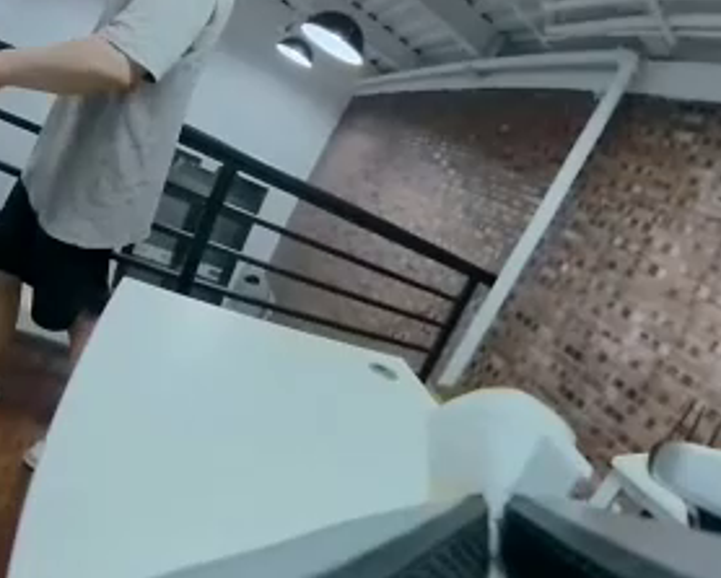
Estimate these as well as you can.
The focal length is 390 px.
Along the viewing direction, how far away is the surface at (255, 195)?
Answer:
About 512cm.
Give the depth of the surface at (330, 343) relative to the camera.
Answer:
About 81cm.
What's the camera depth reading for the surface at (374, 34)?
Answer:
About 413cm.
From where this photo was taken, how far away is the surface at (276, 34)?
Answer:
About 444cm.
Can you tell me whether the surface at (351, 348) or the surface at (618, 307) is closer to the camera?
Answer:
The surface at (351, 348).
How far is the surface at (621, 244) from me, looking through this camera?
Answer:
About 153cm.
